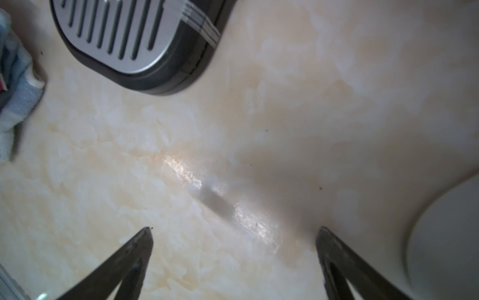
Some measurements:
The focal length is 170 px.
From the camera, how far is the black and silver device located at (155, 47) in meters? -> 0.089 m
